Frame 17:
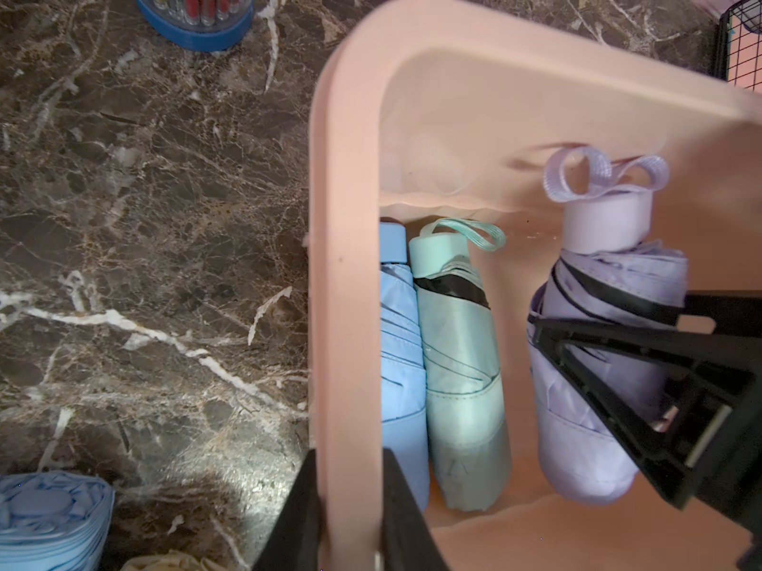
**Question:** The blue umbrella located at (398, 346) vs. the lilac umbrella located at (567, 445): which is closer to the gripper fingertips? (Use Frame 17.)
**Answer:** blue umbrella

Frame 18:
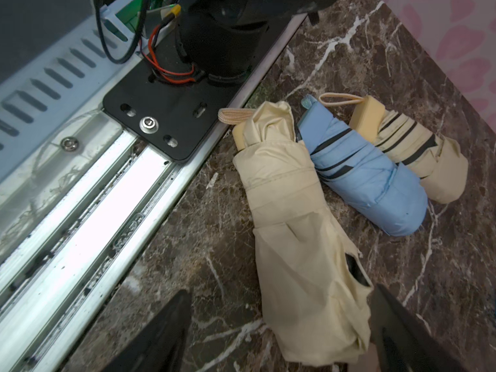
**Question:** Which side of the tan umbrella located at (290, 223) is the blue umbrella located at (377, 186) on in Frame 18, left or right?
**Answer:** right

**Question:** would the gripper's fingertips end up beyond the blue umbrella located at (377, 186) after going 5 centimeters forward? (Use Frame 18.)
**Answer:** No.

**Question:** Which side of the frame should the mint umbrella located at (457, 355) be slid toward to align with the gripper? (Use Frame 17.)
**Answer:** left

